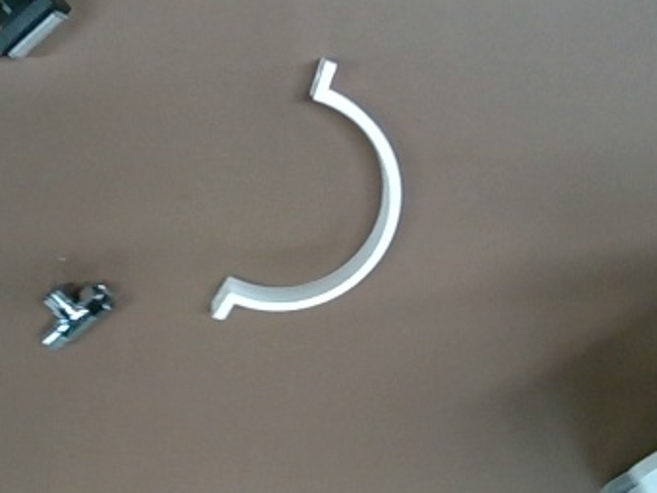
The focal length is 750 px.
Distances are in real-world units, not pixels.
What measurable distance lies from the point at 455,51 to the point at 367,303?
18.9 centimetres

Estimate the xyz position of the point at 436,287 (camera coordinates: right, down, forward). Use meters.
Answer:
(0.078, 0.031, 0.571)

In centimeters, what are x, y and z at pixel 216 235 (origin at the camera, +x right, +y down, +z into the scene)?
(-8.1, -0.8, 53.1)

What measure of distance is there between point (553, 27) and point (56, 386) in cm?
43.8

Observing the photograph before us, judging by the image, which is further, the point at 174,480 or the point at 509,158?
the point at 174,480

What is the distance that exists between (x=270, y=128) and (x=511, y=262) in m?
0.206

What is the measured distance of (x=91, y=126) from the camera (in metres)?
0.492

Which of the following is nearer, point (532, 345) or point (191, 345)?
point (191, 345)

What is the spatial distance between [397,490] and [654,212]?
0.292 metres

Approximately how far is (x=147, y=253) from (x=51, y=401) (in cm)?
14.6

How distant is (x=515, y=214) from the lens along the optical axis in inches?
22.06

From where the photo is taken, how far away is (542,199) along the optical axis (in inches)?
22.02

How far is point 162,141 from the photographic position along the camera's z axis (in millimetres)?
503

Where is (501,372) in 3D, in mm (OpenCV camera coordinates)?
(133, 99, 604)

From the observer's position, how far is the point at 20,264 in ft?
1.692

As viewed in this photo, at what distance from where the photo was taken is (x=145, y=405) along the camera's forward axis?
1.866 feet

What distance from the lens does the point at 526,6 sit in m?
0.511

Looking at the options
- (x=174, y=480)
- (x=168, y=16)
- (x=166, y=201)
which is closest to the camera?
(x=168, y=16)

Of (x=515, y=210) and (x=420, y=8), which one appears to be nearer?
(x=420, y=8)

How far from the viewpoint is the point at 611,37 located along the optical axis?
1.729 feet

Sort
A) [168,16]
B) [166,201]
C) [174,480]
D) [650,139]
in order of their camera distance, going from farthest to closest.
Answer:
[174,480]
[650,139]
[166,201]
[168,16]

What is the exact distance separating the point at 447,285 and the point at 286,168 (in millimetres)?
152

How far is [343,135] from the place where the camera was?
0.521 m
